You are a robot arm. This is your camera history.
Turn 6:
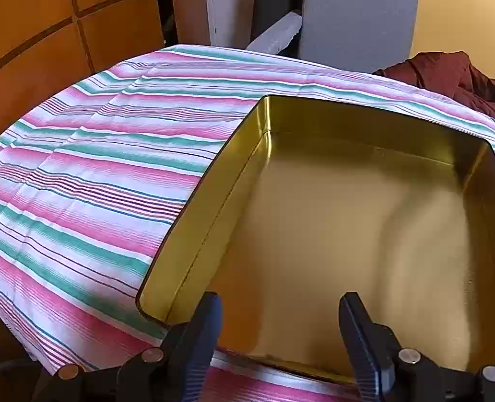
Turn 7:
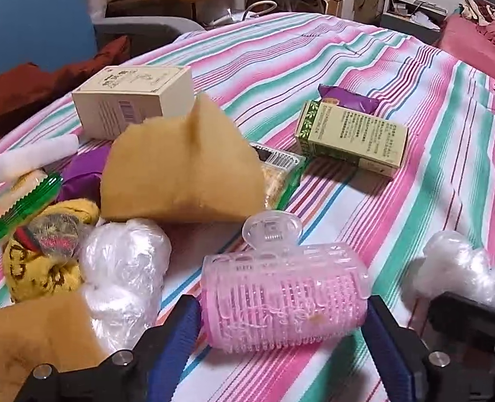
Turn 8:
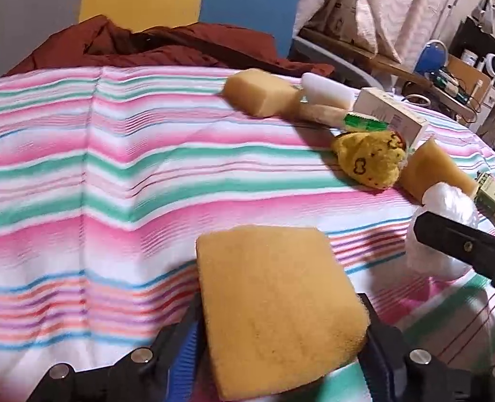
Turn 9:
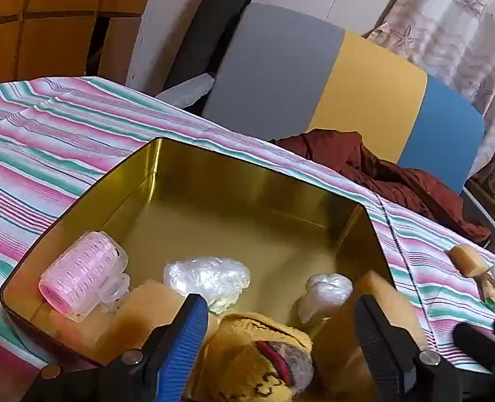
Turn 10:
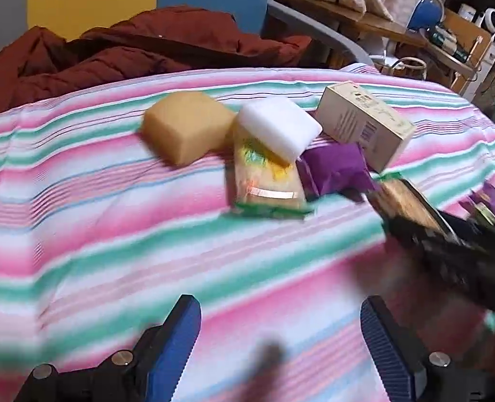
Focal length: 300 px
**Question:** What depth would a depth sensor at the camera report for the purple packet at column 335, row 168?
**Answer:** The camera is 22.6 centimeters from the purple packet at column 335, row 168.

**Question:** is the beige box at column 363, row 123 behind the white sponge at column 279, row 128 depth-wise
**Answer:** yes

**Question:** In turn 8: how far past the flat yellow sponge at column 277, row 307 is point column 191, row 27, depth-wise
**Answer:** Point column 191, row 27 sits 42.0 centimeters further back.

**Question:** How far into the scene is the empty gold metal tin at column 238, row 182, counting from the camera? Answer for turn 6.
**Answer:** The camera is 29.8 centimeters from the empty gold metal tin at column 238, row 182.

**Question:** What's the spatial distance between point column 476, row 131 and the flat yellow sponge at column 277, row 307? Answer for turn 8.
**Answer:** Just about 269.1 centimeters.

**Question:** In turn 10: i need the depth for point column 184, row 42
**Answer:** It's about 42.0 centimeters away.

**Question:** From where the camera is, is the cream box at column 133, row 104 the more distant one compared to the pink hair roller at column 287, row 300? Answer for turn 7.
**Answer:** yes

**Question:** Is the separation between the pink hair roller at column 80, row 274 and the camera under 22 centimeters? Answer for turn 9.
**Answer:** yes

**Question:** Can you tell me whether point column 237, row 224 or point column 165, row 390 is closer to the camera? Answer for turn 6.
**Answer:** Point column 165, row 390 is closer.

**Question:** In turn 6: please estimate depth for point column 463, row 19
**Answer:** The depth is 62.7 centimeters.

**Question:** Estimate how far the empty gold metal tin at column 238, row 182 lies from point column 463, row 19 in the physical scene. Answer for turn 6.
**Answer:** ~95.9 centimeters

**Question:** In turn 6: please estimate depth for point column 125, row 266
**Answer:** It's 24.8 centimeters away.

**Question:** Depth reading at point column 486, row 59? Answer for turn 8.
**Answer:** It's 159.5 centimeters away.

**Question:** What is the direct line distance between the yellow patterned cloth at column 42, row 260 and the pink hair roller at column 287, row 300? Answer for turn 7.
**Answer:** They're about 10.6 centimeters apart.

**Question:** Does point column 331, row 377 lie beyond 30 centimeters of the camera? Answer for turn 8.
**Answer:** no

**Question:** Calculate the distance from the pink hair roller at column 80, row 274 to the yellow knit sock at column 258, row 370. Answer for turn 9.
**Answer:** Around 13.2 centimeters, point to point.

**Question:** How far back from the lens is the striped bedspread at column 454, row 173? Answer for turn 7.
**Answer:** The camera is 19.2 centimeters from the striped bedspread at column 454, row 173.

